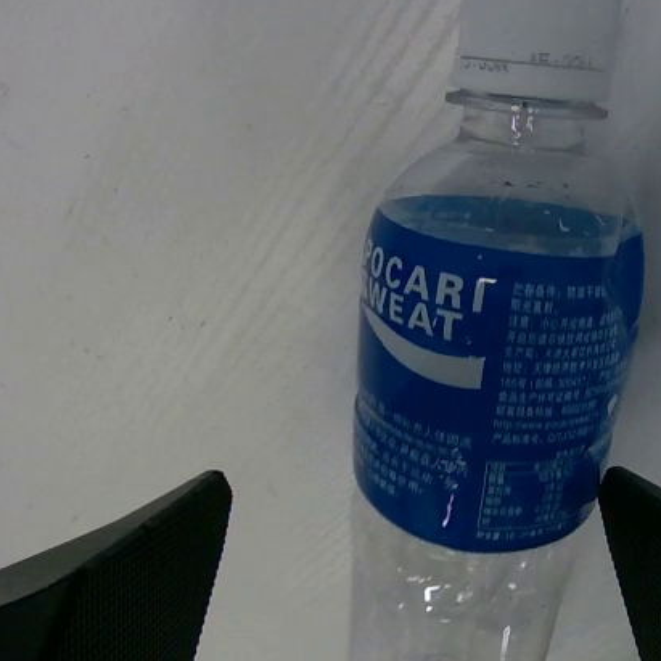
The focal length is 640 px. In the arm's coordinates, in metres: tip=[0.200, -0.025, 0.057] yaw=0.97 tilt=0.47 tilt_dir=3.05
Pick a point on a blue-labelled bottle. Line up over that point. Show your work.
Blue-labelled bottle: pixel (489, 430)
Going straight down, the gripper lands at: (415, 467)
Gap right in the picture ≈ 0.018 m
Gap up in the picture ≈ 0.020 m
Picture right, in the arm's axes = (cos(yaw), sin(yaw)) = (cos(0.97), sin(0.97)) = (0.565, 0.825)
Picture up, in the arm's axes = (-sin(yaw), cos(yaw)) = (-0.825, 0.565)
Move = gap right × picture right + gap up × picture up = 0.018 × (0.565, 0.825) + 0.020 × (-0.825, 0.565) = (-0.006, 0.026) m
New position = tip + move = (0.200, -0.025) + (-0.006, 0.026) = (0.194, 0.001) m
Length of the move = √((-0.006)² + 0.026²) = 0.027 m
Lined up already (within 0.02 m)? 0.027 ≥ 0.02, so no
